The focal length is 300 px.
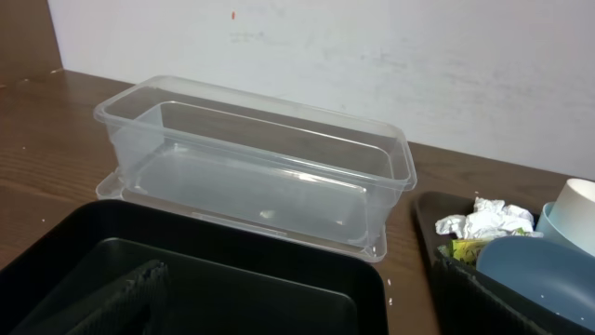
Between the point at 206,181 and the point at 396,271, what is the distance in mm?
222

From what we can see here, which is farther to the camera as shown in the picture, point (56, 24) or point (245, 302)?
point (56, 24)

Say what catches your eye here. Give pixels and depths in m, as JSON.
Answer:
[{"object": "black tray", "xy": [232, 270], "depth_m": 0.283}]

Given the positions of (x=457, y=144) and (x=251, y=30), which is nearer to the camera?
(x=251, y=30)

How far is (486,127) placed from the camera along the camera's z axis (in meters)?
0.584

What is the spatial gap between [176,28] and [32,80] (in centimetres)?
28.9

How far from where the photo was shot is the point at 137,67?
0.602m

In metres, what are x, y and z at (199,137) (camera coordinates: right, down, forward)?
(-0.094, -0.029, 0.284)

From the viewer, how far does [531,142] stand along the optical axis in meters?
0.591

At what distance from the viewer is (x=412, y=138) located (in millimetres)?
614

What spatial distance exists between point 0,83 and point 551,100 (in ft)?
3.226

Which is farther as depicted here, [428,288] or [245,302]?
[428,288]

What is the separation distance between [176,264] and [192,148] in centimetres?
11.2

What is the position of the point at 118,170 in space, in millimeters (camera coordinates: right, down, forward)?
(-214, 3, 355)

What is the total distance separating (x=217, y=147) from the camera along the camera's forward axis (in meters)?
0.281

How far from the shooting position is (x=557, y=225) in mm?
368

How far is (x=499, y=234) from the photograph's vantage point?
1.187 feet

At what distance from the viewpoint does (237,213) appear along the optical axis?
0.336m
